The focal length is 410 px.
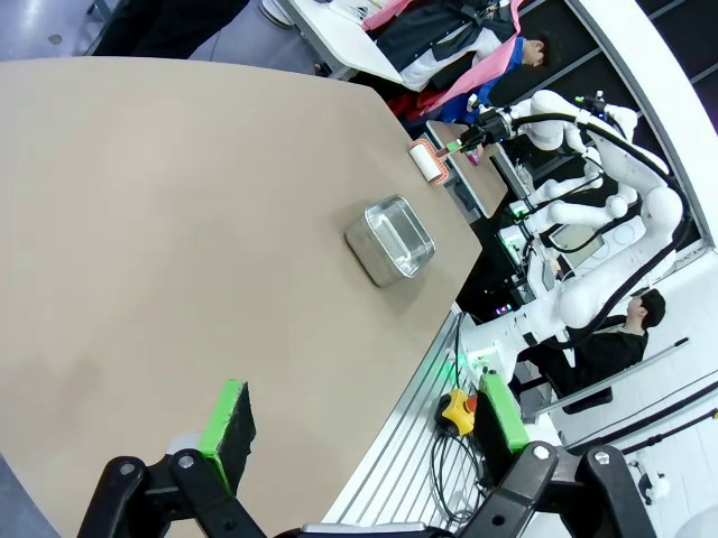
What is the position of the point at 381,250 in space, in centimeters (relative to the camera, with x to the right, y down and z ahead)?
(3.4, -3.6, 58.7)

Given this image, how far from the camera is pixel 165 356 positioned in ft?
1.050

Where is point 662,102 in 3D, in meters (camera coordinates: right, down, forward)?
(3.362, -1.912, 3.305)

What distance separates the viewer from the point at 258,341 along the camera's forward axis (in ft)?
1.338

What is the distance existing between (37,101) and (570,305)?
3.458ft

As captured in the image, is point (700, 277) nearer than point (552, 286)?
No

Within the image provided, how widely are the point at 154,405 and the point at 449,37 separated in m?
1.981

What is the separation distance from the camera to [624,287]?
81.2 cm

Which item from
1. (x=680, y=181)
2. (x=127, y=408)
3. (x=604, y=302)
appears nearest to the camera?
(x=127, y=408)

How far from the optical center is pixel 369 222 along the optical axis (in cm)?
58.6

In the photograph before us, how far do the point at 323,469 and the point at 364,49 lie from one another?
145.0 cm

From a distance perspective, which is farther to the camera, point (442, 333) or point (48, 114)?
point (442, 333)

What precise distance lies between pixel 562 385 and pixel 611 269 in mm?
1716

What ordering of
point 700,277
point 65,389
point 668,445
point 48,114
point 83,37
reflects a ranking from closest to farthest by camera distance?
point 65,389 → point 48,114 → point 83,37 → point 668,445 → point 700,277

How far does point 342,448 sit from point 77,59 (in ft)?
1.849

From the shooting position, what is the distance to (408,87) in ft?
6.400

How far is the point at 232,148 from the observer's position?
1.710 ft

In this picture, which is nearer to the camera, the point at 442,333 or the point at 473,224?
the point at 442,333

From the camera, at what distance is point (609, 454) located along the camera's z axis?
0.310 ft

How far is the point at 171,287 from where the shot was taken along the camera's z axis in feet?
1.170

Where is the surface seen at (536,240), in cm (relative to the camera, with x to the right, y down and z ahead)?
(115.3, -22.6, 245.7)

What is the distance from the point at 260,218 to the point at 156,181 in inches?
5.69

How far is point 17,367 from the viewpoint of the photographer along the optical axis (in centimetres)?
21.5
